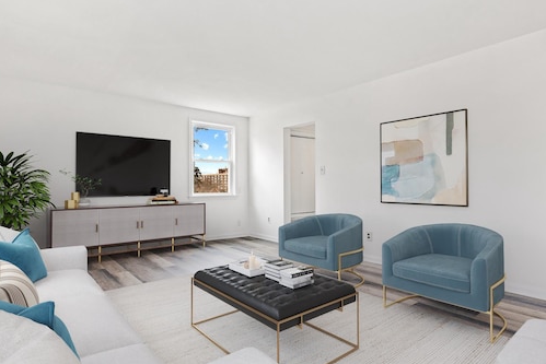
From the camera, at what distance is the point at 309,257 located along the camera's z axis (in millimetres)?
3834

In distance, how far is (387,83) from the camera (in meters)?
4.41

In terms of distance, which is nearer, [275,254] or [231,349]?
[231,349]

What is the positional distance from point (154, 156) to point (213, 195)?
1.34 metres

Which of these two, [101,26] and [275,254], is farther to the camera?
[275,254]

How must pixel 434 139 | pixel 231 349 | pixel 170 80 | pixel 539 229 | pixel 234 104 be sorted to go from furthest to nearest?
pixel 234 104 → pixel 170 80 → pixel 434 139 → pixel 539 229 → pixel 231 349

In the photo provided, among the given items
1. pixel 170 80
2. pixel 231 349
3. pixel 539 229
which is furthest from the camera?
pixel 170 80

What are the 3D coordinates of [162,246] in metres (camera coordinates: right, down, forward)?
(-1.83, 1.08, 5.71)

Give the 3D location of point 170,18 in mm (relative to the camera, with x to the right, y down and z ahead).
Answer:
(-891, -1437, 2961)

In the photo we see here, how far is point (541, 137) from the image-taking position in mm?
3049

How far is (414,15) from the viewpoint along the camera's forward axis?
2.81m

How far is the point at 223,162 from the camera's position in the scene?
6.85 m

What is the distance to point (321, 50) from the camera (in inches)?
142

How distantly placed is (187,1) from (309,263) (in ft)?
9.41

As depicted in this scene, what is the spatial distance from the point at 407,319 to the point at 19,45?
4.66m

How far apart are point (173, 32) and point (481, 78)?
3.24 metres

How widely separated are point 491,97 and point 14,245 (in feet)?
14.5

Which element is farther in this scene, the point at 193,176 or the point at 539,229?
the point at 193,176

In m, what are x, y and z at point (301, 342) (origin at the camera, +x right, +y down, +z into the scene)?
(0.21, 1.16, 2.39)

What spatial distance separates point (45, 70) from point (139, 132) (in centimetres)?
160

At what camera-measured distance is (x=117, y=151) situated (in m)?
5.48

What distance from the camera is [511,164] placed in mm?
3251

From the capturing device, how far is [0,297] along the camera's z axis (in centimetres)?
164
